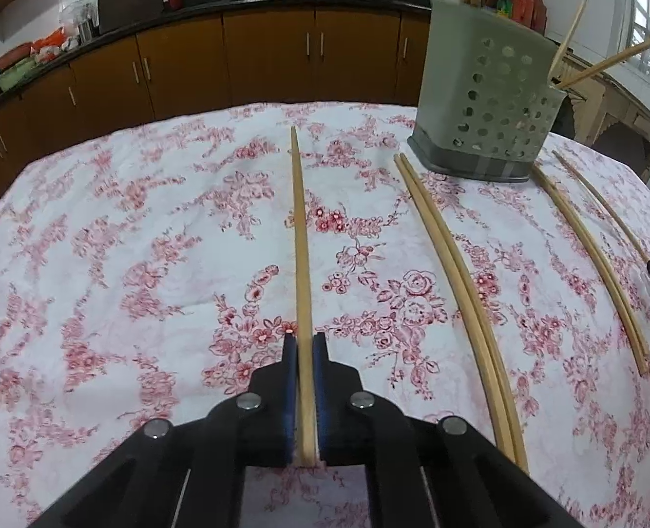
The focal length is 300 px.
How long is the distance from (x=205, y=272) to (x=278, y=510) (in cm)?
12.7

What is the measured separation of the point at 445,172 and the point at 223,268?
193mm

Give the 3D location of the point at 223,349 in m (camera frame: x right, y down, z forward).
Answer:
(-0.047, 0.040, 0.130)

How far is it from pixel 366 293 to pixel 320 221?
59 mm

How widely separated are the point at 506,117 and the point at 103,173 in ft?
1.193

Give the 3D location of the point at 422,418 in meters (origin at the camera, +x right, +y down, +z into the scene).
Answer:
(0.044, 0.068, 0.115)

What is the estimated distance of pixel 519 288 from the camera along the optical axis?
0.533ft

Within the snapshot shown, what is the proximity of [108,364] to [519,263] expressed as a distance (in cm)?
25.7

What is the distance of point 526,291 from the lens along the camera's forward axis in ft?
0.530

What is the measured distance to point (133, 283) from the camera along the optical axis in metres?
0.149

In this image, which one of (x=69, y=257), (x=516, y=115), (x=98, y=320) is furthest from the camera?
(x=516, y=115)

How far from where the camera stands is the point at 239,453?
0.062 metres

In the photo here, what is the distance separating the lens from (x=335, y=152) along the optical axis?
0.241m

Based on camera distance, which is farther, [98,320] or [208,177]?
[208,177]

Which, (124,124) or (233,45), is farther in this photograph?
(124,124)

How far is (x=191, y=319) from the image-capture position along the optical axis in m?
0.138

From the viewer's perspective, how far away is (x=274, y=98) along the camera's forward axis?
47.28 inches

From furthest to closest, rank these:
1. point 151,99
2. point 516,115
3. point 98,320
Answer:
point 151,99 → point 516,115 → point 98,320

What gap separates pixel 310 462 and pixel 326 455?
0.112 ft

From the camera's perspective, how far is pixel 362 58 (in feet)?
3.620

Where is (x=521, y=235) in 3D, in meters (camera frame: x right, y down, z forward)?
(0.151, -0.023, 0.194)

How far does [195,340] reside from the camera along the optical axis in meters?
0.132

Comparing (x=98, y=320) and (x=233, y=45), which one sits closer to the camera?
(x=98, y=320)
